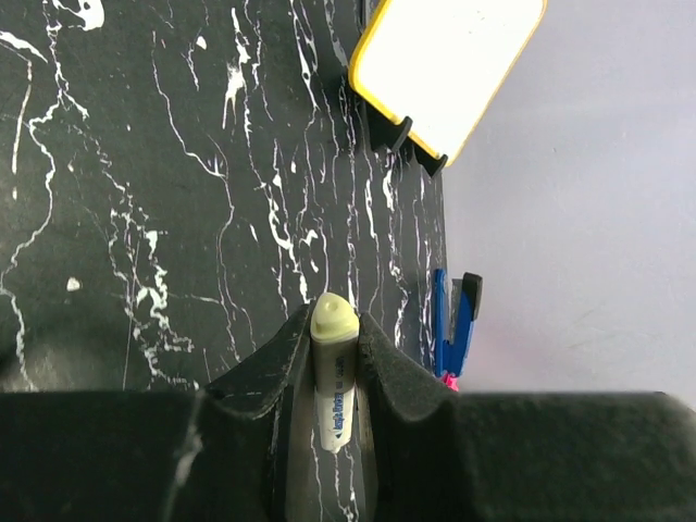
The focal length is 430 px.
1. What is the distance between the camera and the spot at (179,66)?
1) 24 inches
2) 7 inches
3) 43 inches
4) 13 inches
2
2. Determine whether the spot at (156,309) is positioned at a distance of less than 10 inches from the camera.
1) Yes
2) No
1
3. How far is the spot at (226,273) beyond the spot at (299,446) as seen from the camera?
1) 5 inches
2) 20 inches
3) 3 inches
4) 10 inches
1
